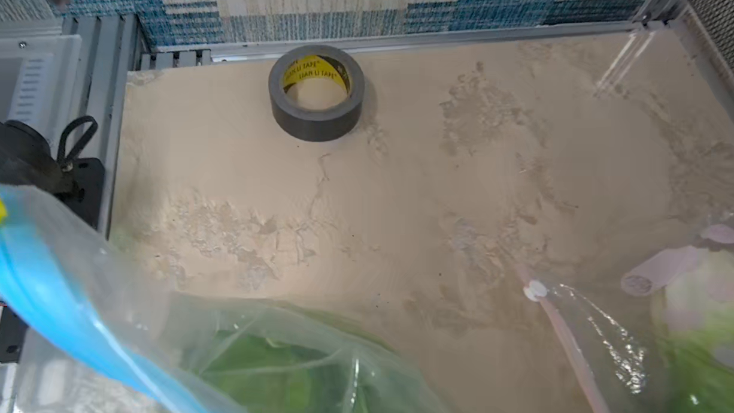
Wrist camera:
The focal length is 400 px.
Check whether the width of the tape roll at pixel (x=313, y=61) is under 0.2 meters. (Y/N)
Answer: Y.
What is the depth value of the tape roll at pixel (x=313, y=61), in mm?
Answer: 471 millimeters.
